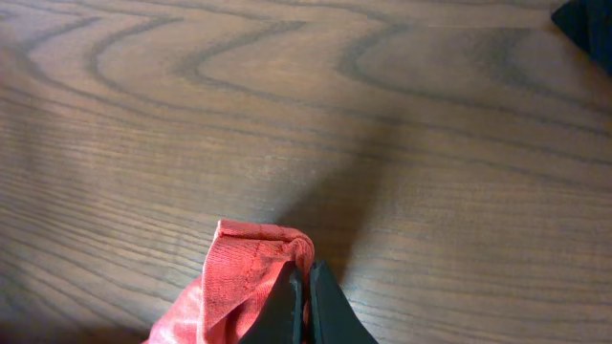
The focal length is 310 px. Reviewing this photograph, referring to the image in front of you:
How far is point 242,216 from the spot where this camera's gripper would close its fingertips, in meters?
0.152

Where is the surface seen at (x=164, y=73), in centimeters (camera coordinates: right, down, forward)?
(-11.9, -8.4, 26.6)

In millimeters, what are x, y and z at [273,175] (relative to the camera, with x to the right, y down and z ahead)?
(-22, 4, 235)

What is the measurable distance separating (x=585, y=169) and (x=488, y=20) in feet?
0.363

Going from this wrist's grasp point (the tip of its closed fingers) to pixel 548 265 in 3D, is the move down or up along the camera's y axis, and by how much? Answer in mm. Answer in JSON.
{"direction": "down", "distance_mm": 23}

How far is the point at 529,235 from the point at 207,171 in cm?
22.9

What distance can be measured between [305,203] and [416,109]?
10.1 cm

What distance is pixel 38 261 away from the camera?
0.954 ft

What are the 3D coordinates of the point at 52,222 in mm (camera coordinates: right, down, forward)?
(-237, 49, 289)

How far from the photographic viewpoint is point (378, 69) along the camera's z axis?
21.9cm

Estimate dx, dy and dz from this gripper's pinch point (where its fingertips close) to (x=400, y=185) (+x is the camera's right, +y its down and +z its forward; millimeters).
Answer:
(66, -24, 116)

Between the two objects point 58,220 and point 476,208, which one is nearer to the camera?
point 476,208

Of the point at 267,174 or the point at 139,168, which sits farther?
the point at 139,168

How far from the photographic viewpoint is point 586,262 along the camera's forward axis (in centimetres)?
18.2

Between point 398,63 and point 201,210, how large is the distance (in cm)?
18.6

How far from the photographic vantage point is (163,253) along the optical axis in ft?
0.840

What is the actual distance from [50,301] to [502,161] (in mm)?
393

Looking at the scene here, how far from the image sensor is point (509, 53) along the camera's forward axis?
7.80 inches

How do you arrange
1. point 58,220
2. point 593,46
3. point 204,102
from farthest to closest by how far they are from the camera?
1. point 58,220
2. point 204,102
3. point 593,46

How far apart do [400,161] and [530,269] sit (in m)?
0.102

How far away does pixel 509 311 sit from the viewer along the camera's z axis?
190 mm

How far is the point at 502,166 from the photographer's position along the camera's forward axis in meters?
0.196

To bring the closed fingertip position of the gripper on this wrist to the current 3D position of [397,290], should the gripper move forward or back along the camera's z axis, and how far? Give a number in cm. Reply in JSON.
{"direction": "forward", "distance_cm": 11.3}

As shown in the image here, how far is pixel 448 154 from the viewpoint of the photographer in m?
0.205

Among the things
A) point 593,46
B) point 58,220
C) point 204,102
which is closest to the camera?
point 593,46

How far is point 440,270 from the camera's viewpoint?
0.202m

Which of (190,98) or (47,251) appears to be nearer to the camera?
(190,98)
